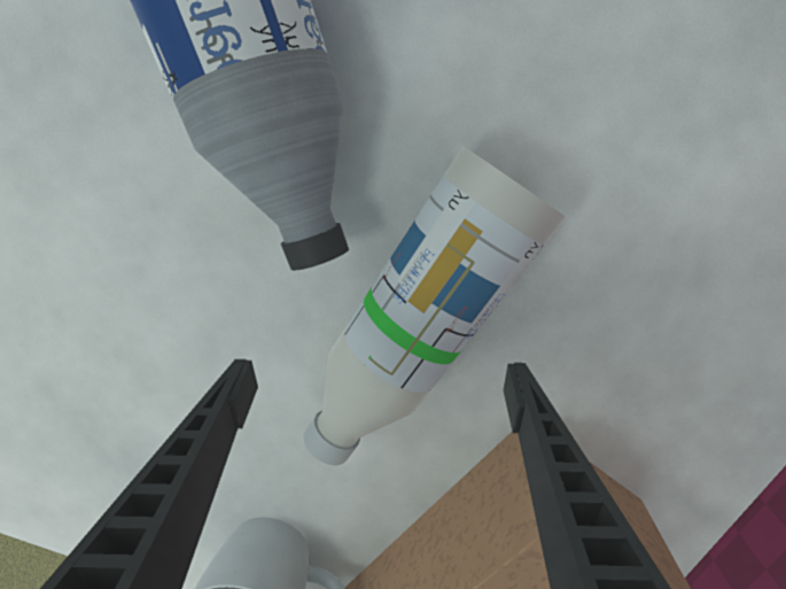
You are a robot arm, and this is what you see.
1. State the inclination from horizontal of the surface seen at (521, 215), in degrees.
12
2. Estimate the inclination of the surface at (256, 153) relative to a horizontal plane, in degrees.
27
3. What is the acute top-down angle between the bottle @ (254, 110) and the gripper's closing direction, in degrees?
73
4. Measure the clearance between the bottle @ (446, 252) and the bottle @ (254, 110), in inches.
0.7
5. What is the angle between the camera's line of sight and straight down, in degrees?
20
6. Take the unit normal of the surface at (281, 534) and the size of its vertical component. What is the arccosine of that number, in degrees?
80
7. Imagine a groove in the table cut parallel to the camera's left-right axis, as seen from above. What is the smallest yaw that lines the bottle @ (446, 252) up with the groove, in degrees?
58
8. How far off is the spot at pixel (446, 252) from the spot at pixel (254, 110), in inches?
3.6
